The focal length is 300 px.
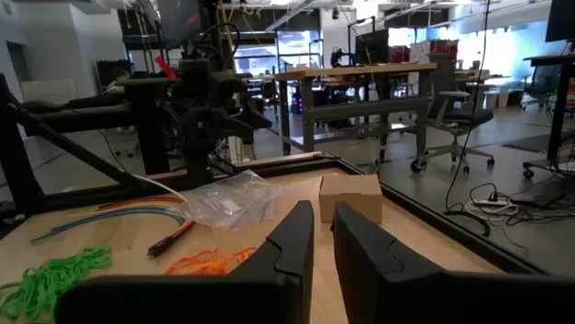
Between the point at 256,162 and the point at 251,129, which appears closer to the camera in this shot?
the point at 251,129

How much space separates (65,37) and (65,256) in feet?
20.23

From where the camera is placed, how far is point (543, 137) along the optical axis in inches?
147.35

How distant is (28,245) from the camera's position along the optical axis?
500 millimetres

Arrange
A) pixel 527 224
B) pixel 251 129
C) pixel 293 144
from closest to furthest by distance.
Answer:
pixel 251 129
pixel 527 224
pixel 293 144

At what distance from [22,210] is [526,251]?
7.191 ft

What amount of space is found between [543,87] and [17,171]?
662.9cm

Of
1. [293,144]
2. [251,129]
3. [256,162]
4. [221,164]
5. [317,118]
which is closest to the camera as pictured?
[251,129]

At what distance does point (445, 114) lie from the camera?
3.05 metres

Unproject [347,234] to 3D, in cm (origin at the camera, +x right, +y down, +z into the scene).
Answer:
(1.6, 1.9, 7.9)

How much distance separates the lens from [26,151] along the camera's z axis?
0.62 m

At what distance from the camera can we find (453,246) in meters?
0.42

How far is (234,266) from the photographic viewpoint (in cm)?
39.6

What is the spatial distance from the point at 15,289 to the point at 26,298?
0.202ft

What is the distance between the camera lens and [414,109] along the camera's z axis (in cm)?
286.3

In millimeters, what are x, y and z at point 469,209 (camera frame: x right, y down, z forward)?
(1329, 344, 2166)

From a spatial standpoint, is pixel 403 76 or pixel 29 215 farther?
pixel 403 76

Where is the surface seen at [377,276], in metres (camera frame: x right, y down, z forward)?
(0.018, 0.023, 0.060)

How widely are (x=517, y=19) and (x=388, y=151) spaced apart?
12.406 ft

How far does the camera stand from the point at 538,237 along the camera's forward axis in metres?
1.77

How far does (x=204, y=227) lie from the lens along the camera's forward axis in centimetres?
52.5

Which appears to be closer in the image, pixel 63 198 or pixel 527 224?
pixel 63 198

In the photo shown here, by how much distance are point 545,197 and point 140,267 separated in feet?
9.29
